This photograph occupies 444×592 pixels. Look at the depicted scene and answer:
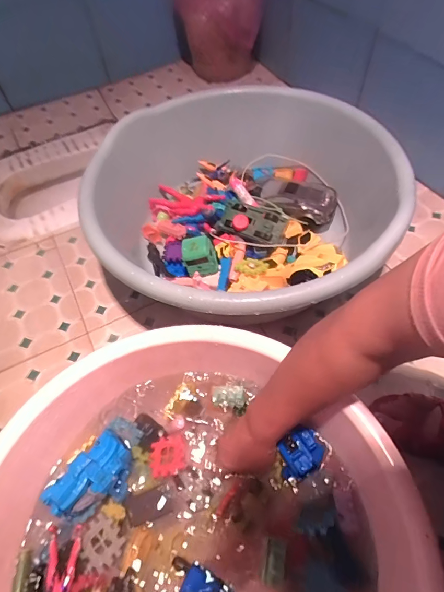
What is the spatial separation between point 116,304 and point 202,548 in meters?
0.451

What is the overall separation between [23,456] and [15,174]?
84.8cm

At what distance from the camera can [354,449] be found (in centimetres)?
42.8

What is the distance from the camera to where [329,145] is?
879 millimetres

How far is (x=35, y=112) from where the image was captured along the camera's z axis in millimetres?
1157

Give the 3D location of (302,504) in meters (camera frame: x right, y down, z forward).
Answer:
(0.101, 0.261, 0.441)

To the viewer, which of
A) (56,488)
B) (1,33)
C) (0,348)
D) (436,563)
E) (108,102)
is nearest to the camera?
(436,563)

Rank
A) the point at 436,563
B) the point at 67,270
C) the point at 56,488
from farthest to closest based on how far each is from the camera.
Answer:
the point at 67,270, the point at 56,488, the point at 436,563

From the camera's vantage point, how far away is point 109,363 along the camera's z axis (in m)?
0.478

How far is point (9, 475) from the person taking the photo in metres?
0.424

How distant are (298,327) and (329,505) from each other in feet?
0.992

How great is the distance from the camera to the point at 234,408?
0.519 metres

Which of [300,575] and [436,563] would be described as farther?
[300,575]

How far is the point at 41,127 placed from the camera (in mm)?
1113

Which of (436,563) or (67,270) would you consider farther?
(67,270)

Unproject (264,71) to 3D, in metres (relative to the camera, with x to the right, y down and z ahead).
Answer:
(0.151, -0.807, 1.267)

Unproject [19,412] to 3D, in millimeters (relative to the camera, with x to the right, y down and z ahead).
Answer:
(-269, 155, 467)

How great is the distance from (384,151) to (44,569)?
954mm

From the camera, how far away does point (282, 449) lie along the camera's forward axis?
47.1cm

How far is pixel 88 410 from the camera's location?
19.64 inches

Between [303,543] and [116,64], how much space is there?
155.9 cm

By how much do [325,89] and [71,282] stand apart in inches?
70.33
